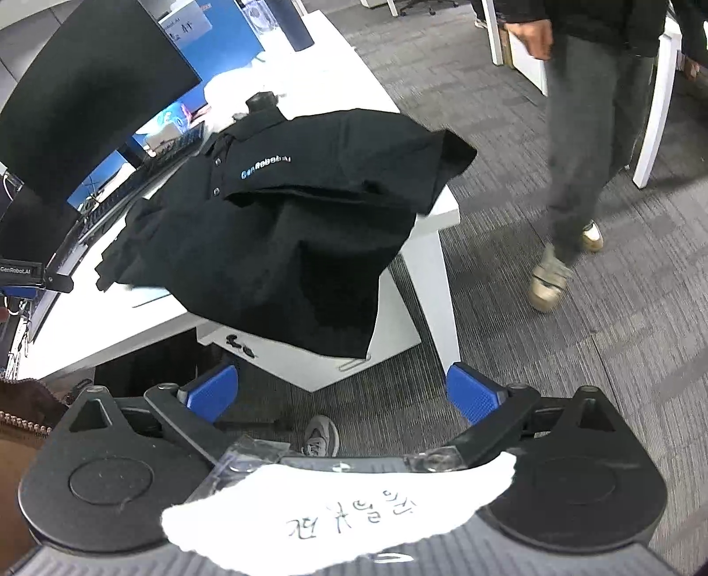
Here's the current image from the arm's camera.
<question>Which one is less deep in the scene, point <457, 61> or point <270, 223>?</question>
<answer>point <270, 223></answer>
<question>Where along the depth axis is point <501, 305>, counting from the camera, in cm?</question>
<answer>93.3</answer>
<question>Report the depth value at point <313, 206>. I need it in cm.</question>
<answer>31.5</answer>
